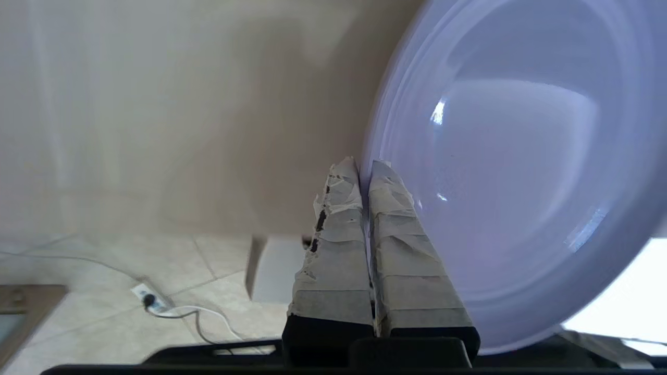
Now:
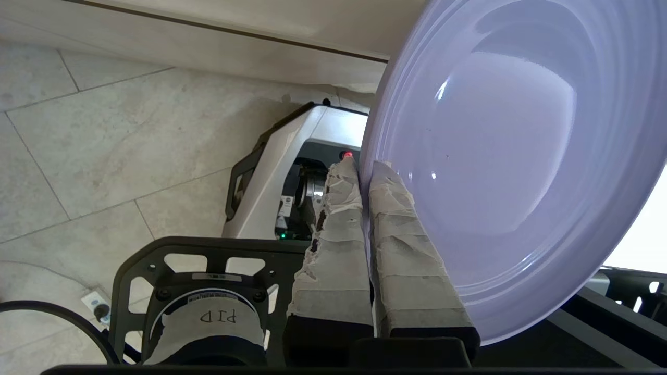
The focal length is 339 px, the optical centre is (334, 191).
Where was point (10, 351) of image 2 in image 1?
[78, 328]
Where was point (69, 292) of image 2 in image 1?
[120, 283]
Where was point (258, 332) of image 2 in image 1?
out of view
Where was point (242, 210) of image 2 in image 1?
hidden
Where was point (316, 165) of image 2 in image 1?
hidden
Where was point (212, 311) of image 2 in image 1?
out of view
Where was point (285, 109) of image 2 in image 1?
hidden
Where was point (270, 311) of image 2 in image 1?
out of view
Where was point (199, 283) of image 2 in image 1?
out of view
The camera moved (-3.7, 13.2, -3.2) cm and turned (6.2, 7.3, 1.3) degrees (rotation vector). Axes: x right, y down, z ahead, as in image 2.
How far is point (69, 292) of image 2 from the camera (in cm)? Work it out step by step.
In image 1: (120, 283)
Lens distortion: small
Without the rotation = (120, 283) rotated by (-6.2, -7.3, -1.3) degrees = (46, 341)
Shift in y = 341 - 292 = 49 px
Pixels from centre = 341 - 191 = 150 px
Depth = (focal length * move down - pixels from centre * move ahead) / shift = (339 * 13.2 - 150 * (-3.2)) / 49 = (4474.8 - (-480)) / 49 = 4954.8 / 49 = 101.1 cm
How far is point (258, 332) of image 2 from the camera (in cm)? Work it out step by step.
In image 1: out of view, so can't triangulate
Depth by eye ~ 25.3 cm
